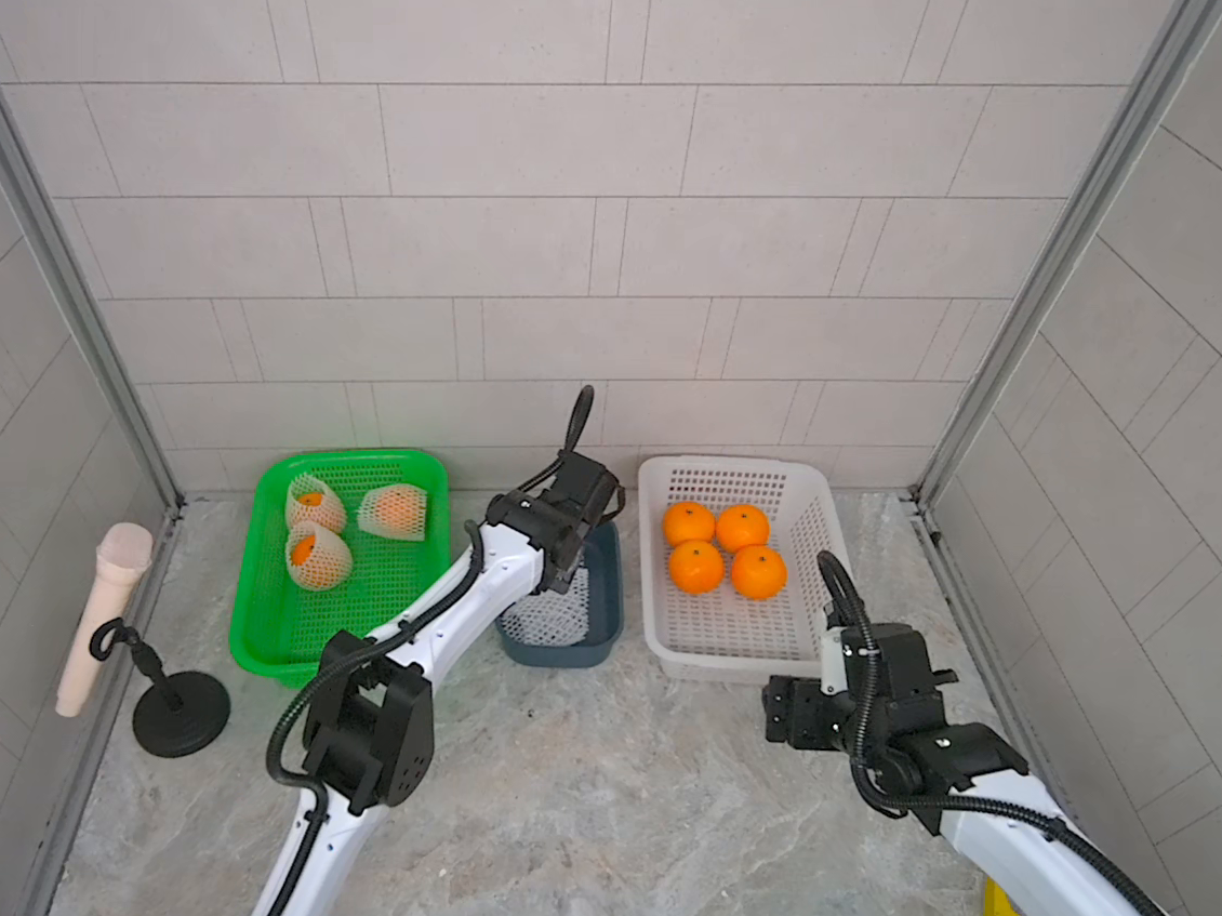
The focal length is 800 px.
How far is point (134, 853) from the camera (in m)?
0.87
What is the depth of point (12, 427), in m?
0.88
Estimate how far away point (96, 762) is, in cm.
94.1
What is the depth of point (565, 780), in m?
0.93
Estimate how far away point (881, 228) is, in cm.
94.8
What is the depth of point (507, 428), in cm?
117.7
